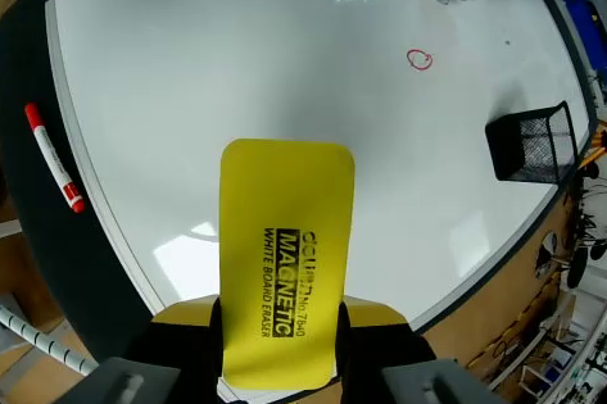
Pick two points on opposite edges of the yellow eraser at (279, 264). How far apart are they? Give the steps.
Actual span ~ 4.6 cm
Edges: (219, 262), (344, 268)
Span in the image = sqrt((344 - 219)**2 + (268 - 262)**2) = 125 px
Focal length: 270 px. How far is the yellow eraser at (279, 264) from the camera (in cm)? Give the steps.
Depth = focal length * actual span / span in the image = 270 * 4.6 / 125 = 9.9 cm
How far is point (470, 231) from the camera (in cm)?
25.3
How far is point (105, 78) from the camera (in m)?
0.21
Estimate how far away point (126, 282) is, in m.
0.22
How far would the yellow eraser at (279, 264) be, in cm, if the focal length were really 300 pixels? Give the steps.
Depth = focal length * actual span / span in the image = 300 * 4.6 / 125 = 11.0 cm
